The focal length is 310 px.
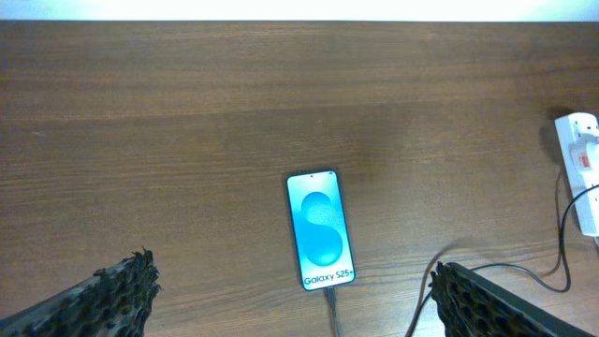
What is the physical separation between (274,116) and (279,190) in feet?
0.36

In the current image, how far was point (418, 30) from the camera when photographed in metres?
0.52

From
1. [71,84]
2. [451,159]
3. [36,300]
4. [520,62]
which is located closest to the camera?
[36,300]

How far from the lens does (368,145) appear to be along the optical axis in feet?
1.54

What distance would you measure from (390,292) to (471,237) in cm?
15.8

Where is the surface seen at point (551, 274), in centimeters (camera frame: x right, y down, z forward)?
(40.3, 17.0, 48.1)

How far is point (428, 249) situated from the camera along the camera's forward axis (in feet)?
1.49

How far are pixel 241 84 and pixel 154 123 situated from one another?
5.26 inches

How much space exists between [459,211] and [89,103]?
0.56 metres

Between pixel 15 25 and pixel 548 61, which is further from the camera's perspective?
pixel 548 61

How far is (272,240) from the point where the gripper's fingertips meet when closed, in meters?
0.33

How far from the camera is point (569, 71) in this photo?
565mm

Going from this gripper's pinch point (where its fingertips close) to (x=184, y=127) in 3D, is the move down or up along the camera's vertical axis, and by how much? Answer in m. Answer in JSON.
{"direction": "up", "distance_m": 0.092}

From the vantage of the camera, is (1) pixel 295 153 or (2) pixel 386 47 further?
(2) pixel 386 47

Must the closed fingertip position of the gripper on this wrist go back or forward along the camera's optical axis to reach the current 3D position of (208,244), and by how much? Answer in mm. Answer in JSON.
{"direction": "forward", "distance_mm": 309}

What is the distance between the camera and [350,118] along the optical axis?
0.47 meters

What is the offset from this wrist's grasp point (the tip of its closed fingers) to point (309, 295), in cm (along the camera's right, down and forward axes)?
(1.3, 13.9, 31.9)

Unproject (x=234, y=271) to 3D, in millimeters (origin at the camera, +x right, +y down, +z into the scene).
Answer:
(-88, 137, 404)

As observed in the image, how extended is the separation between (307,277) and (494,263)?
29.8 cm

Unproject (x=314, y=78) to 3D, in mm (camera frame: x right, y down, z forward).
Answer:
(23, -142, 475)

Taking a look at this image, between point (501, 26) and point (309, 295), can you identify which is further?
point (501, 26)

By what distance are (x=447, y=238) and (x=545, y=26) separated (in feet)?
1.52

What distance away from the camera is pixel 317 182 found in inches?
17.10

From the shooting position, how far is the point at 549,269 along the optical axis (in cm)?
48.2

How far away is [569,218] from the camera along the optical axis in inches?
19.91

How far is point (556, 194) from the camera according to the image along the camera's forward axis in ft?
1.67

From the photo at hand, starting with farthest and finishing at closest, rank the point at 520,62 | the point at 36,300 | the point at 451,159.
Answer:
the point at 520,62 → the point at 451,159 → the point at 36,300
